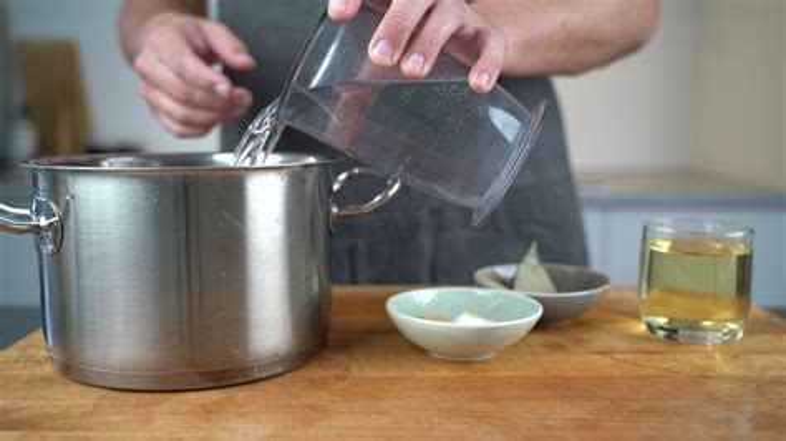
Relative to the camera, the pot handle located at (368, 204) sits at a depth of 35 in.
From the viewpoint of this photo, pixel (728, 335) is 35 in away.
The direct distance between the drinking glass located at (695, 279) and the pot rim located at (169, 163) works out to 16 in.
The scene depth at the drinking glass is 35 in.
In this image, the depth of the pot rim is roughly 37 in.
The camera is separated from pixel (314, 312) by 33 in.
The vector from the teal ceramic bowl located at (463, 320) to pixel (728, 335) has a length of 8 in.
